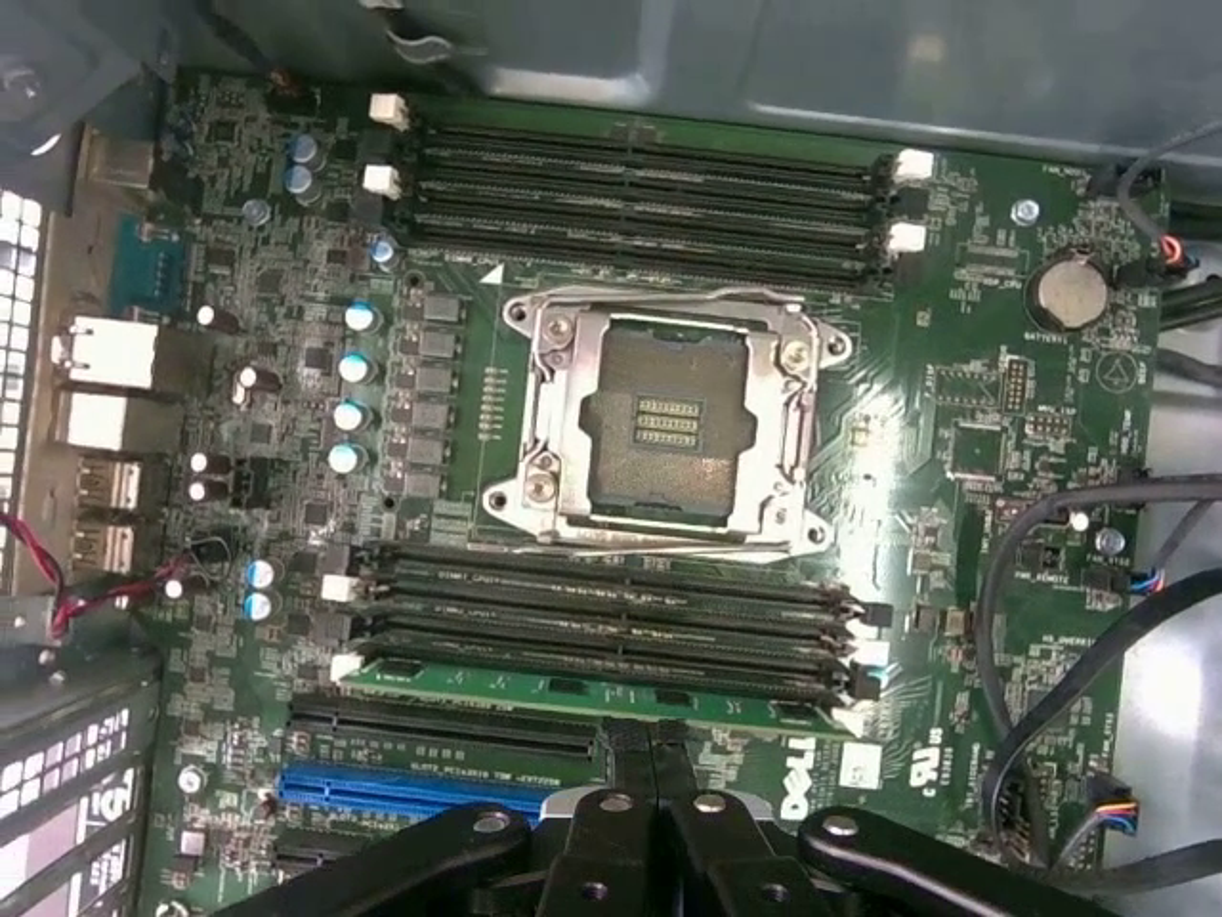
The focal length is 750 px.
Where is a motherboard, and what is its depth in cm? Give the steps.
Pixel: (592, 419)
Edge pixels: (173, 494), (1143, 442)
Size in the image = sqrt((1143 - 173)^2 + (494 - 442)^2) = 971 px
Real size ≈ 29.1 cm
Depth = focal length * real size / size in the image = 750 * 29.1 / 971 = 22.5 cm
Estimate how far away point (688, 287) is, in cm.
22.1
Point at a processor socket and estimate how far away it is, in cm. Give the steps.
Pixel: (669, 421)
Edge pixels: (524, 416), (813, 427)
Size in the image = sqrt((813 - 524)^2 + (427 - 416)^2) = 289 px
Real size ≈ 8.3 cm
Depth = focal length * real size / size in the image = 750 * 8.3 / 289 = 21.5 cm
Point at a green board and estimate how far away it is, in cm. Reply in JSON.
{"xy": [961, 411], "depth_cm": 22.2}
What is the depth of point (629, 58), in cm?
20.3
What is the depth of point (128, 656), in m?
0.220
